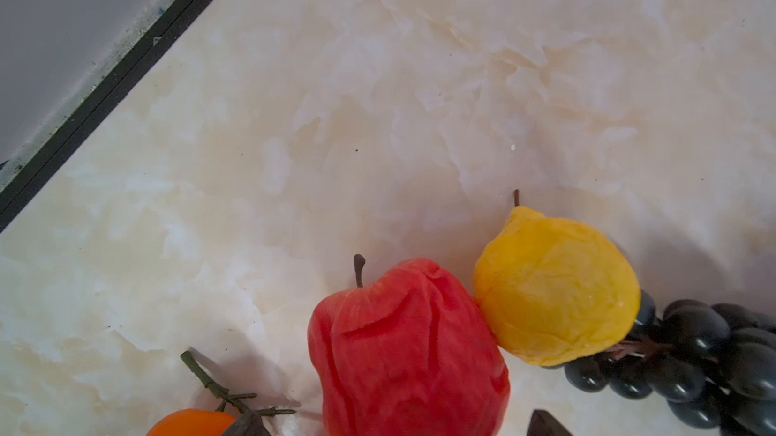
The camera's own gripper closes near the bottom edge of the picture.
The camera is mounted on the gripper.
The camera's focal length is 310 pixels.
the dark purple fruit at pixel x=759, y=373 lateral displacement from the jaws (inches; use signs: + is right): +4.9
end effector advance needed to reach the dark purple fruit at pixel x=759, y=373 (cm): 1.5
